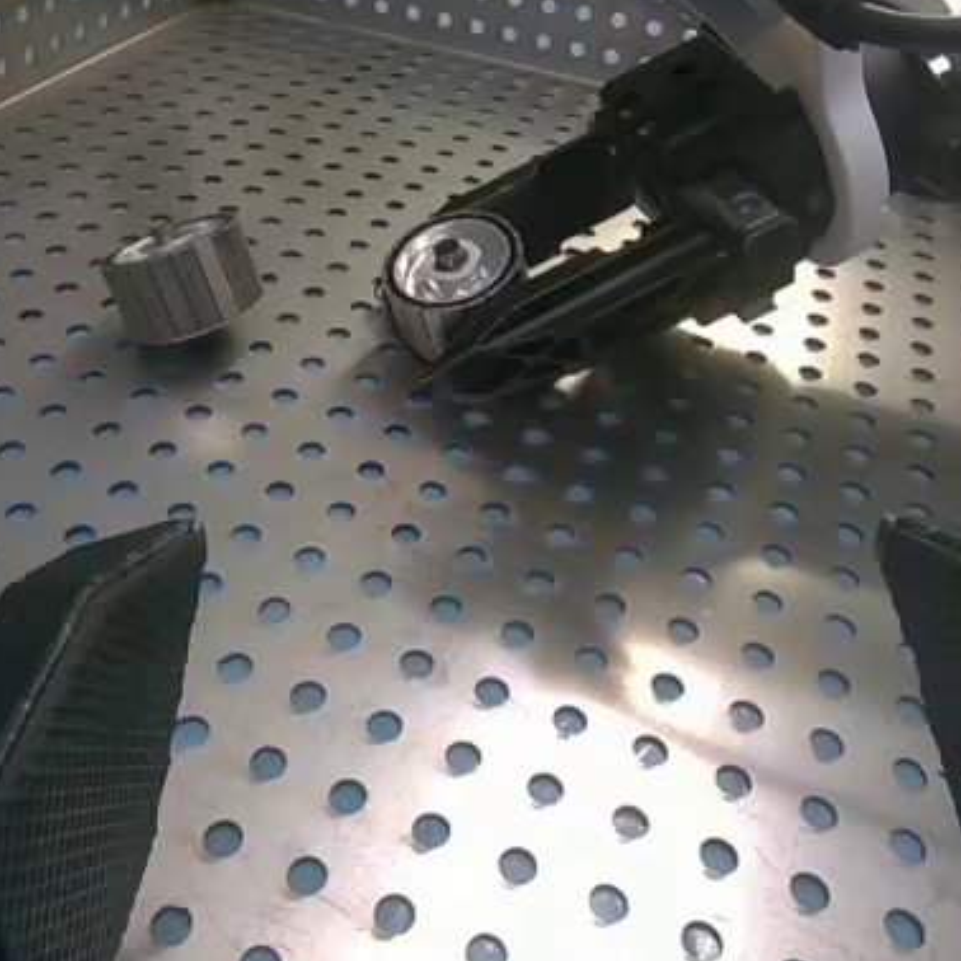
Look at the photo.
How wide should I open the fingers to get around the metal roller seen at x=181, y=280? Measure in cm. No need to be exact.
3 centimetres.
